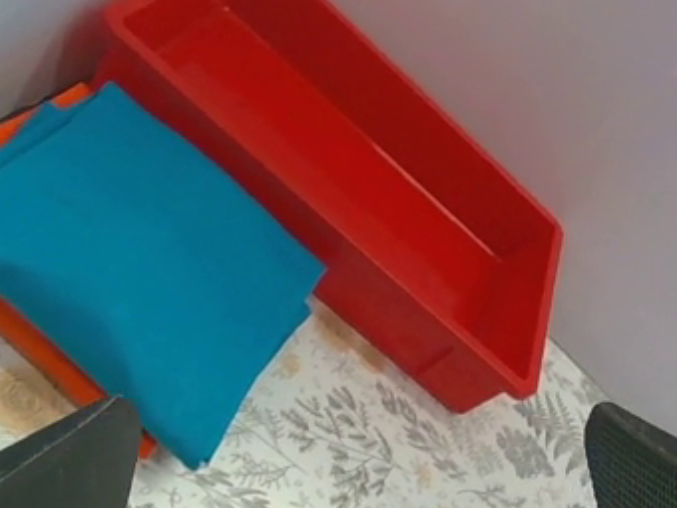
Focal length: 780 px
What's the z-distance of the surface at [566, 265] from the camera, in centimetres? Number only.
85.1
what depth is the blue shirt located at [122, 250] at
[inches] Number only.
18.8
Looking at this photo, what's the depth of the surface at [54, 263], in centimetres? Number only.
43.8
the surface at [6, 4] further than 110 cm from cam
no
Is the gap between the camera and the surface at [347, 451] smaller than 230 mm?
no
